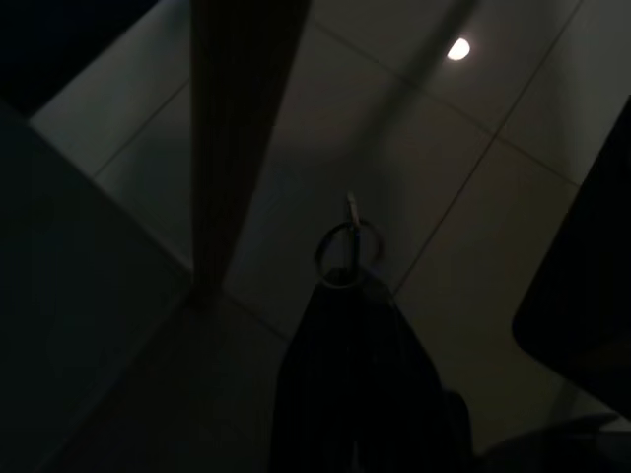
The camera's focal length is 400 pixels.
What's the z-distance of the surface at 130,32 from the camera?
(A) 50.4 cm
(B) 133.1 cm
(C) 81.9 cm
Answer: C
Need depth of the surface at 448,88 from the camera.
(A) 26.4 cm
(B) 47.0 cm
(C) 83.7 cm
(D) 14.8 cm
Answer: C
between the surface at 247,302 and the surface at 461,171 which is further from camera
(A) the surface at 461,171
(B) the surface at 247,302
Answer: A
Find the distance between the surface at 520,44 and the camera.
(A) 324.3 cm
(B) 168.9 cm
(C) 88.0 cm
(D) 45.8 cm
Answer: C
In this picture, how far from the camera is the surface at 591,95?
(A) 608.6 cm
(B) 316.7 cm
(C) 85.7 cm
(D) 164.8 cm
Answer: C
